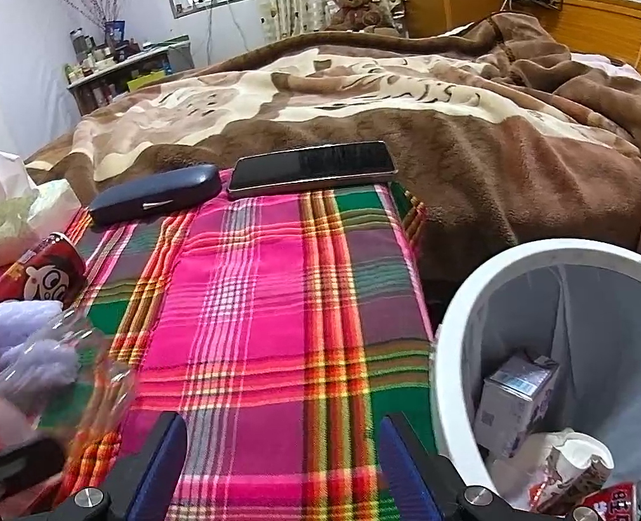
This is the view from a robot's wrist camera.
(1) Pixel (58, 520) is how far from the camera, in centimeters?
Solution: About 5.2 cm.
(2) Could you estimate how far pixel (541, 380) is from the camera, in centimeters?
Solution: About 22.6 cm.
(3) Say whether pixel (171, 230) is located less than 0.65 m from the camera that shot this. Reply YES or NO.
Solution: YES.
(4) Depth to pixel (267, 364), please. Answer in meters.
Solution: About 0.194 m.
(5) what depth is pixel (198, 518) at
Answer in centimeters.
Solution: About 12.9 cm.
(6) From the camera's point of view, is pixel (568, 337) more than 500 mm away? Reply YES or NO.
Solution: NO.
